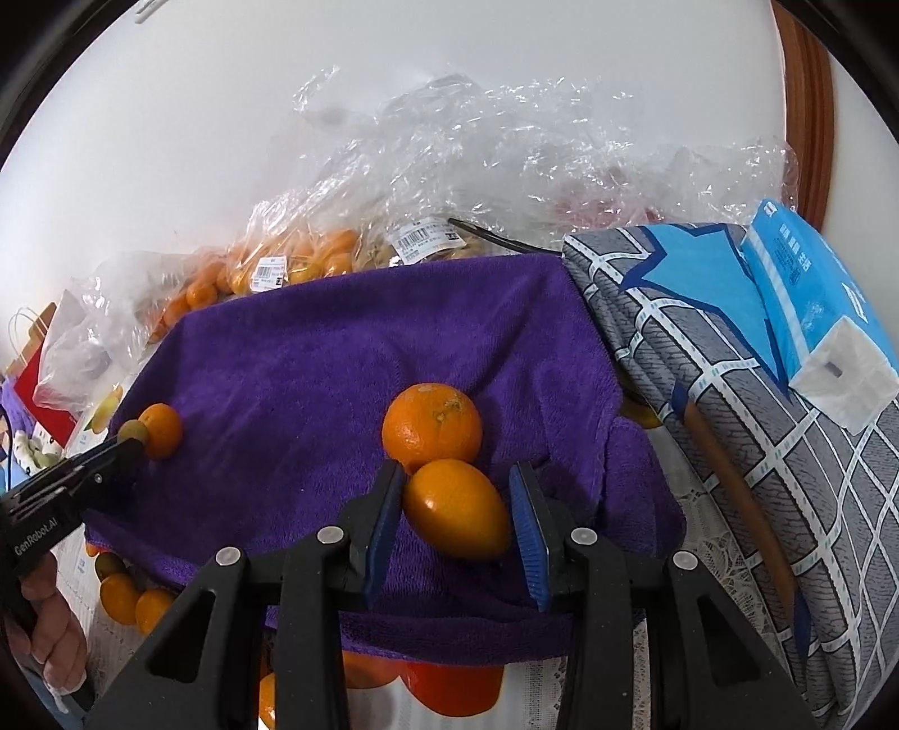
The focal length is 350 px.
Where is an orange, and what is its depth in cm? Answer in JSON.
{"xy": [432, 421], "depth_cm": 13.3}
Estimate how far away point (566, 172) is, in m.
0.265
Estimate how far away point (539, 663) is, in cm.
9.1
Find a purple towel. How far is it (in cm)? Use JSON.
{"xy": [282, 383], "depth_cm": 20.6}
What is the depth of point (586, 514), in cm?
10.8
